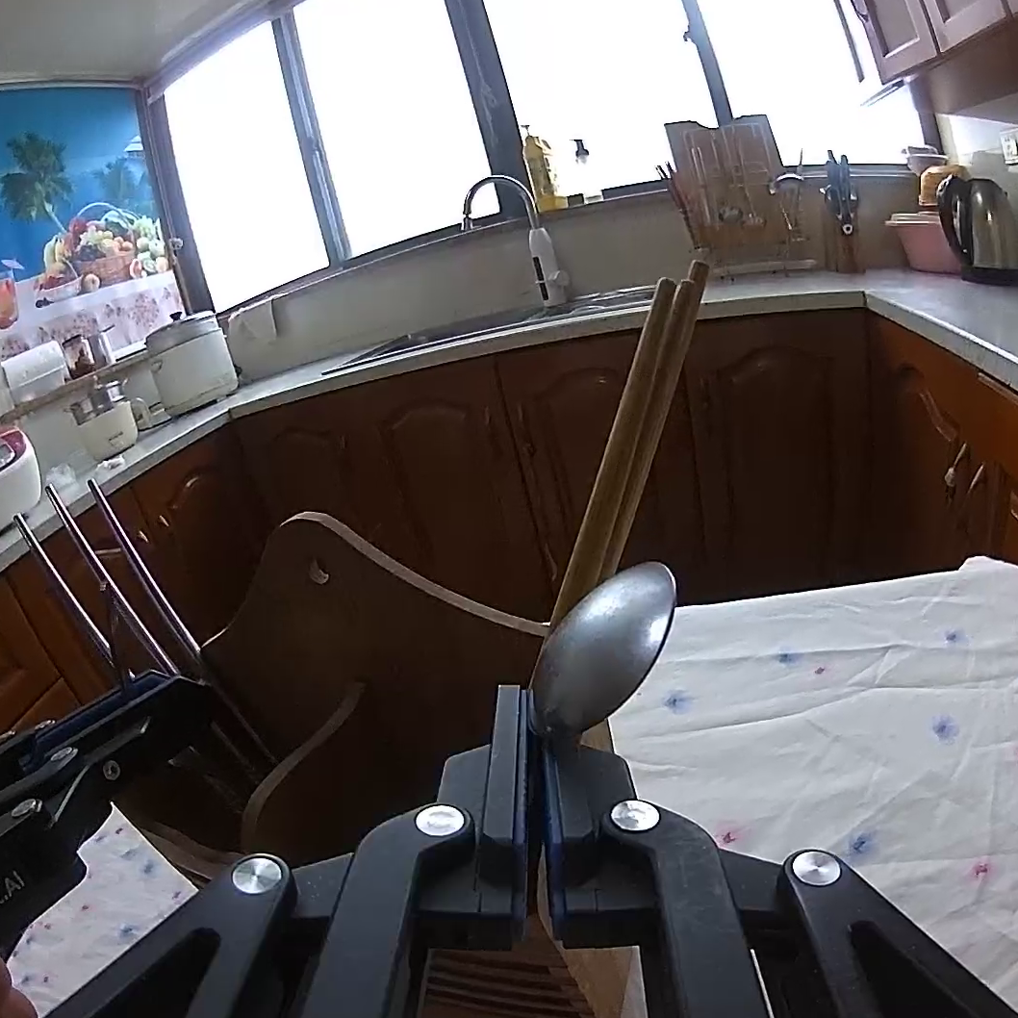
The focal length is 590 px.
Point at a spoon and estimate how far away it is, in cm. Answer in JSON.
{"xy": [599, 654], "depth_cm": 9.7}
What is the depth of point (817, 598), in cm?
34.7
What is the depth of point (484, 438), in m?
1.196
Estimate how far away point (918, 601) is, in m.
0.313
